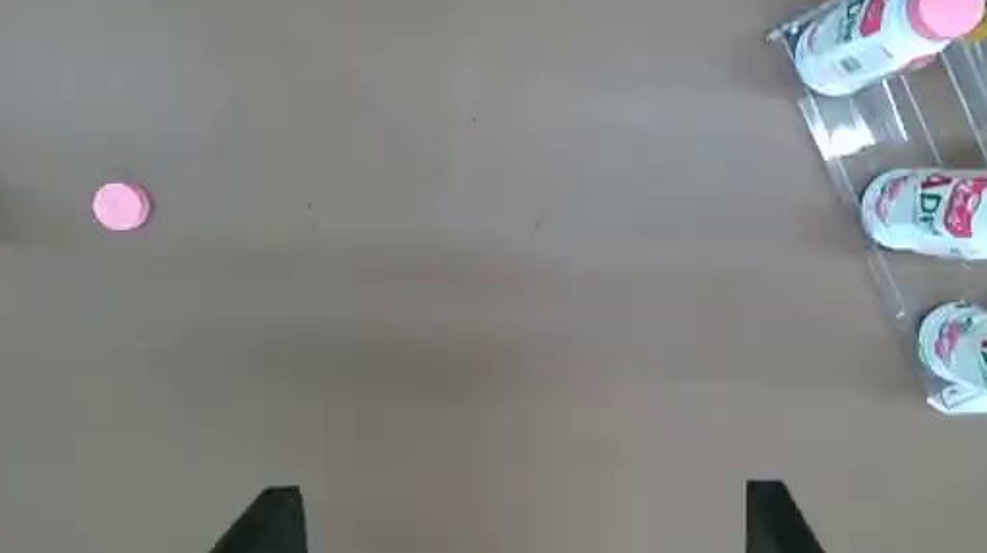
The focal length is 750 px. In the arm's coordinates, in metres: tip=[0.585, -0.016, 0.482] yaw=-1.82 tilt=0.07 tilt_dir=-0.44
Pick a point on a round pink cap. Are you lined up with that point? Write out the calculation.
Round pink cap: pixel (947, 0)
Spot straight below the gripper: (557, 266)
Gap right in the image ≈ 0.227 m
Gap up in the image ≈ 0.171 m
Image right, in the arm's axes = (cos(yaw), sin(yaw)) = (cos(-1.82), sin(-1.82)) = (-0.247, -0.969)
Image up, in the arm's axes = (-sin(yaw), cos(yaw)) = (0.969, -0.247)
Move = gap right × image right + gap up × image up = 0.227 × (-0.247, -0.969) + 0.171 × (0.969, -0.247) = (0.110, -0.262) m
New position = tip + move = (0.585, -0.016) + (0.110, -0.262) = (0.695, -0.278) m
Length of the move = √(0.110² + (-0.262)²) = 0.284 m
Lined up (within 0.02 m)? 0.284 ≥ 0.02, so no
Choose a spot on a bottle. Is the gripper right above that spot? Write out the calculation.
Bottle: pixel (887, 28)
Spot straight below the gripper: (557, 266)
Gap right in the image ≈ 0.207 m
Gap up in the image ≈ 0.163 m
Image right, in the arm's axes = (cos(yaw), sin(yaw)) = (cos(-1.82), sin(-1.82)) = (-0.247, -0.969)
Image up, in the arm's axes = (-sin(yaw), cos(yaw)) = (0.969, -0.247)
Move = gap right × image right + gap up × image up = 0.207 × (-0.247, -0.969) + 0.163 × (0.969, -0.247) = (0.107, -0.241) m
New position = tip + move = (0.585, -0.016) + (0.107, -0.241) = (0.692, -0.257) m
Length of the move = √(0.107² + (-0.241)²) = 0.264 m
Lined up (within 0.02 m)? 0.264 ≥ 0.02, so no
